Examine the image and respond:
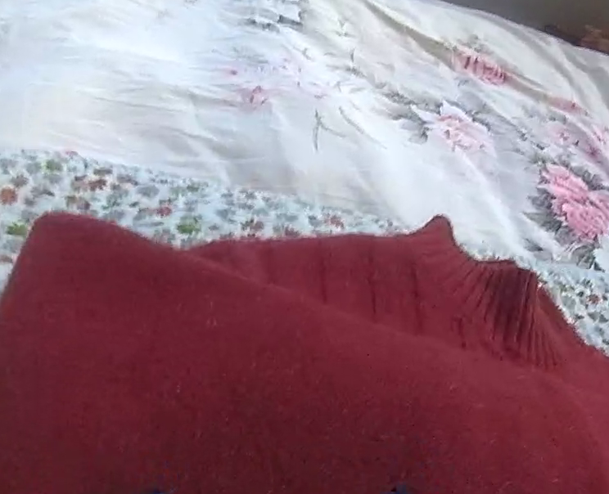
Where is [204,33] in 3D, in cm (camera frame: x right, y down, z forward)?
(-14.5, -33.6, 71.7)

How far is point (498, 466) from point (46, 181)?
0.959ft

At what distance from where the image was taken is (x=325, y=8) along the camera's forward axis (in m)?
0.794

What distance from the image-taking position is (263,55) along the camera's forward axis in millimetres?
688

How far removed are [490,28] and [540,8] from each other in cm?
85.7

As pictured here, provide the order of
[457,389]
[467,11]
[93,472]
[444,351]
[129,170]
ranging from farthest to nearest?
[467,11], [129,170], [444,351], [457,389], [93,472]

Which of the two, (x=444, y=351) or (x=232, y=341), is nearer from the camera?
(x=232, y=341)

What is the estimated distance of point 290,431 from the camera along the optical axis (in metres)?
0.147

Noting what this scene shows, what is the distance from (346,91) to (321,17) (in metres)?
0.205

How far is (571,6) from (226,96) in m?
1.511

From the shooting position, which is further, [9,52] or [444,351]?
[9,52]

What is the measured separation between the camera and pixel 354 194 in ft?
1.750

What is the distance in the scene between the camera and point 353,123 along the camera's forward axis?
2.017 feet

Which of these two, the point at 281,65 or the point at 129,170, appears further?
the point at 281,65

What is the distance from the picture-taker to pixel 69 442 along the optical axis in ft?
0.398

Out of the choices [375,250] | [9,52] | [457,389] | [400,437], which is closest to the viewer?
[400,437]

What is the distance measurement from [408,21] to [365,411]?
0.826 m

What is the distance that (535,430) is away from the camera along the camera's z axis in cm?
16.9

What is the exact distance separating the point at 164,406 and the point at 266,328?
46 mm

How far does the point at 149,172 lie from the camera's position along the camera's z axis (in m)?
0.334

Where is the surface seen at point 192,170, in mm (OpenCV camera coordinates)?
(-120, -87, 543)

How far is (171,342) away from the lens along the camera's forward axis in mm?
154

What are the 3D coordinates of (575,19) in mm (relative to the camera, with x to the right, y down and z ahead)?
(958, -883, 1500)
